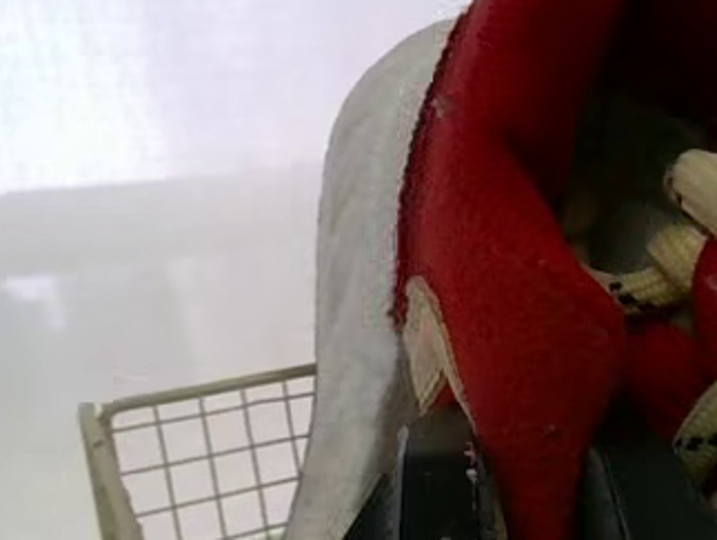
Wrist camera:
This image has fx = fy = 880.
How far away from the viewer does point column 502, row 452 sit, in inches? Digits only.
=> 2.9
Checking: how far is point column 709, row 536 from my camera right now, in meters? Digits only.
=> 0.065
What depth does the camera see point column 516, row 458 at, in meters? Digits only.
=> 0.074
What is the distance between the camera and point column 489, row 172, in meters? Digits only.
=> 0.086
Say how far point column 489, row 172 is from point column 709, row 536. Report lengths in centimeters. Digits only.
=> 4.0
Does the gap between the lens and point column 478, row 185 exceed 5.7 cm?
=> Yes
